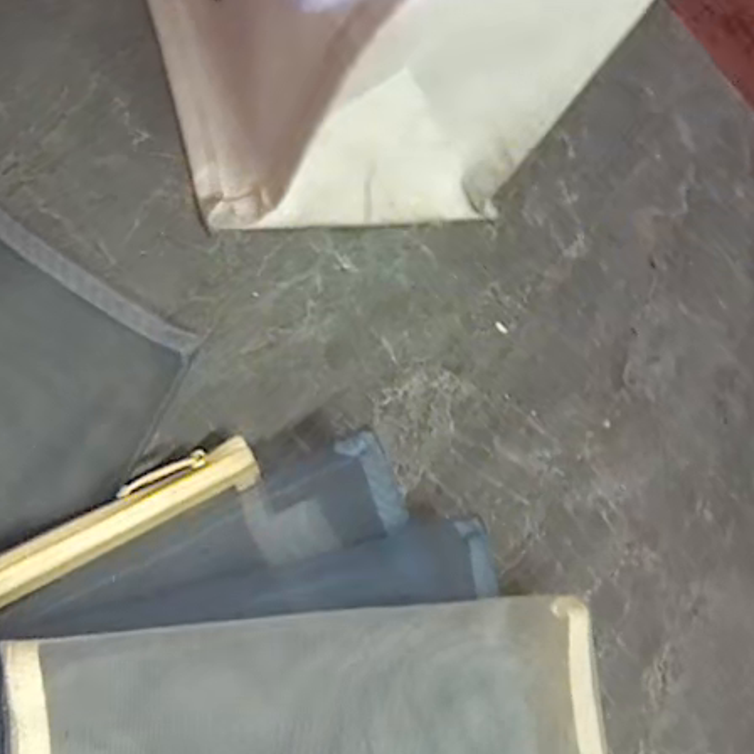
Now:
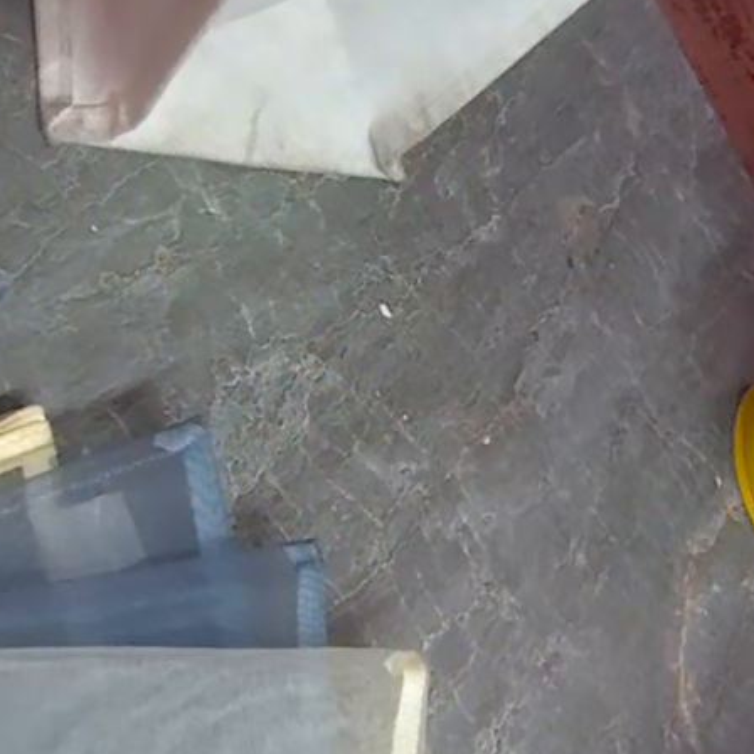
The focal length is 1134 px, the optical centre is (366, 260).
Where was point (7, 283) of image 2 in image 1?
[198, 345]
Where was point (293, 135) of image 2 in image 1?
[400, 194]
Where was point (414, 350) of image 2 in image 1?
[531, 356]
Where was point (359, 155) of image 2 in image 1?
[456, 202]
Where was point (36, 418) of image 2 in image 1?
[239, 446]
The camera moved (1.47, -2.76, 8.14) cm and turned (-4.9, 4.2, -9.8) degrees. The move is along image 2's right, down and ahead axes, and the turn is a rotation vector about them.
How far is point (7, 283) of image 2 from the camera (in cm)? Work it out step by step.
Same point in image 1: (198, 345)
Lens distortion: small
Without the rotation = (198, 345) rotated by (4.9, -4.2, 9.8) degrees = (109, 211)
Parallax in x = 109 − 7 = 102 px
Pixels from centre = 109 − 366 = -257 px
Depth = (focal length × move right − pixels from centre × move ahead) / parallax = (1134 × 1.47 − (-257) × 8.14) / 102 = (1666.98 − (-2091.98)) / 102 = 3758.96 / 102 = 36.9 cm
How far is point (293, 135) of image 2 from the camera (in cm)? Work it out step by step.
Same point in image 1: (400, 194)
Lens distortion: small, but non-square pixels can throw off triangulation
Depth ≈ 43.9 cm
